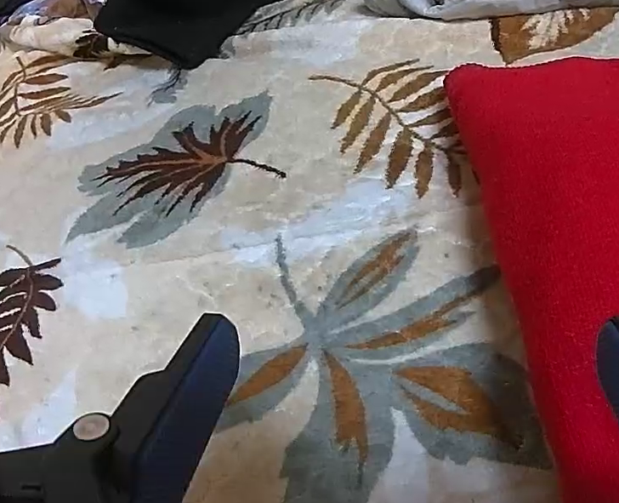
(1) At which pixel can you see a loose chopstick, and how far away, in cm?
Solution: I don't see a loose chopstick.
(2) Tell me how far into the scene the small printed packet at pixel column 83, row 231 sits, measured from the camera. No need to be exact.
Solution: No small printed packet in view, so I can't say.
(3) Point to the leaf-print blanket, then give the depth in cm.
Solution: column 279, row 225, 28 cm
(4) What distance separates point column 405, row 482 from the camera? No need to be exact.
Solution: That's 18 cm.
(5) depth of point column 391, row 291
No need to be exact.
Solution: Depth: 24 cm.
